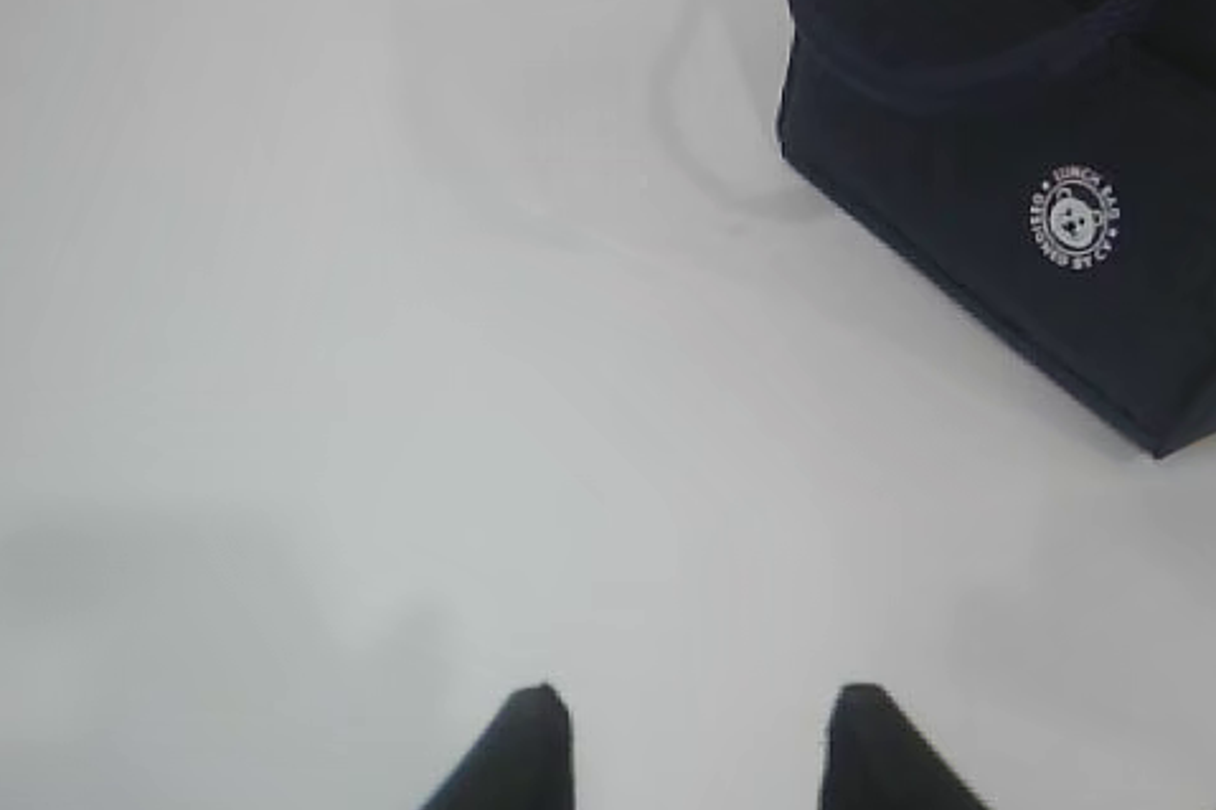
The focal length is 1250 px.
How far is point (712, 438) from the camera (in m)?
0.446
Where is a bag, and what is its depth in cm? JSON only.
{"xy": [1161, 118], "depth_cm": 37.4}
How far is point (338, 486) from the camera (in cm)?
43.8
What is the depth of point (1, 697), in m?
0.394
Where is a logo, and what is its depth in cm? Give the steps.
Position in the image: (1075, 206)
Edge pixels: (1042, 184), (1110, 252)
Apparent size = √((1110 - 1042)² + (252 - 184)²) = 96 px
True size ≈ 3.2 cm
Depth = focal length × true size / apparent size = 1250 × 3.2 / 96 = 41.7 cm
